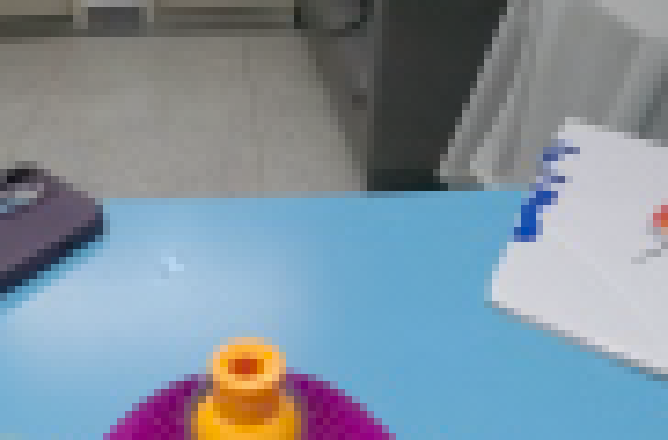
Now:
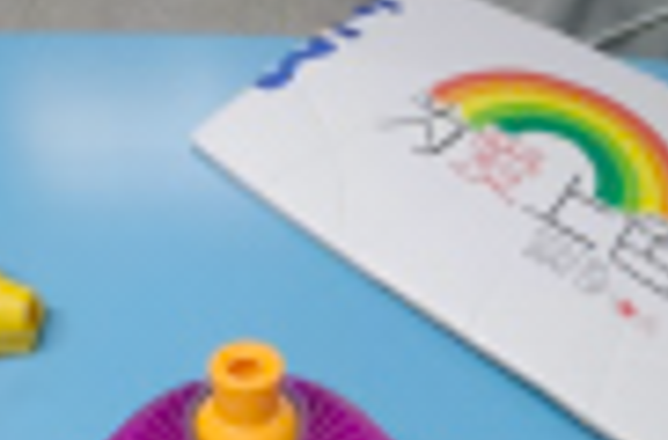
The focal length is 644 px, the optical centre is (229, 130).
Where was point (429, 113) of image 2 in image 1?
[664, 242]
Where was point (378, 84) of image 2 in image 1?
[611, 223]
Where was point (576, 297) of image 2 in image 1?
out of view
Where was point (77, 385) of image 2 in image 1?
out of view
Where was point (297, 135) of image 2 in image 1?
[580, 281]
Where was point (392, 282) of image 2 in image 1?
out of view
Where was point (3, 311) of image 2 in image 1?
out of view
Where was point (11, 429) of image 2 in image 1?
out of view
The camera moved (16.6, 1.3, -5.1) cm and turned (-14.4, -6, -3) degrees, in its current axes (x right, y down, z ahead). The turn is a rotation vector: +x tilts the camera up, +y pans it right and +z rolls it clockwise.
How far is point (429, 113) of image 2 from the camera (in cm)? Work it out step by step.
In image 1: (664, 242)
Lens distortion: too large to triangulate
Depth by eye ≈ 32.6 cm
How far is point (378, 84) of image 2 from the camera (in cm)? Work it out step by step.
In image 1: (611, 223)
Lens distortion: too large to triangulate
Depth by eye ≈ 34.8 cm
